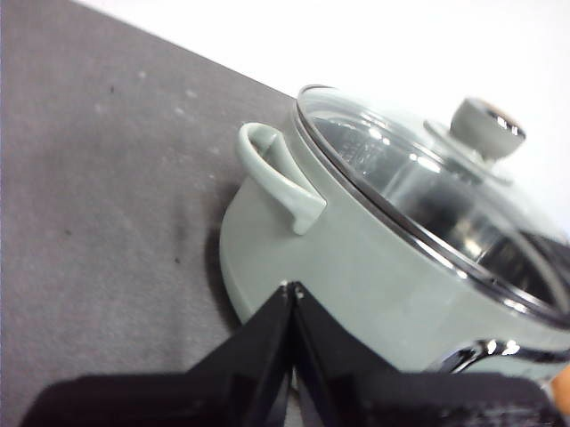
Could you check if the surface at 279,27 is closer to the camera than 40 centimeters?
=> no
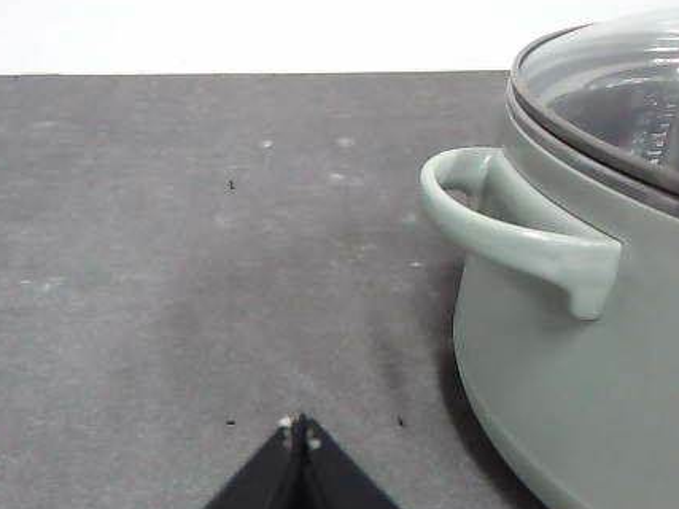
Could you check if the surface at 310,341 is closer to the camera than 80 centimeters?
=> yes
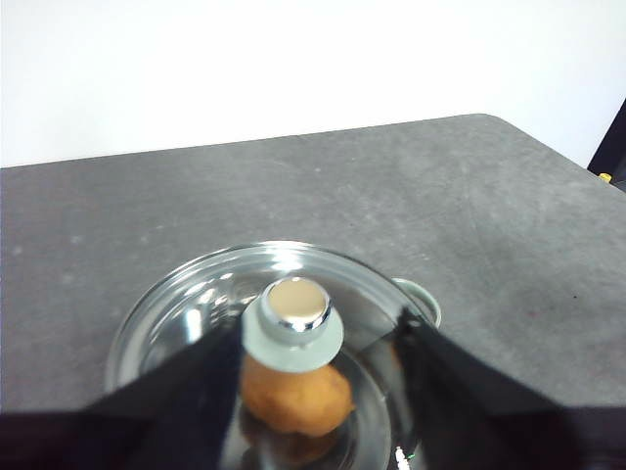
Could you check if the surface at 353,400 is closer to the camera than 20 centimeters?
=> no
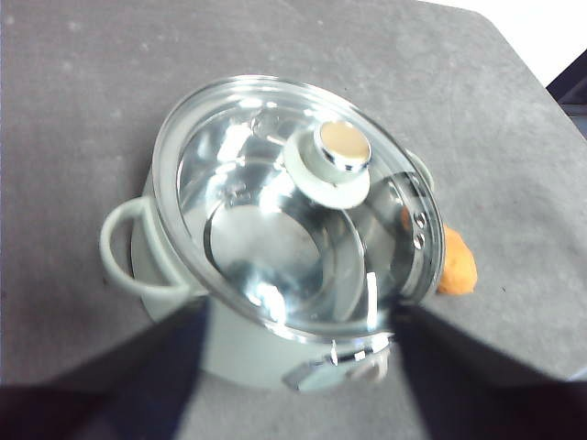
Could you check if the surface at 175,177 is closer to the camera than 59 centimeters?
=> yes
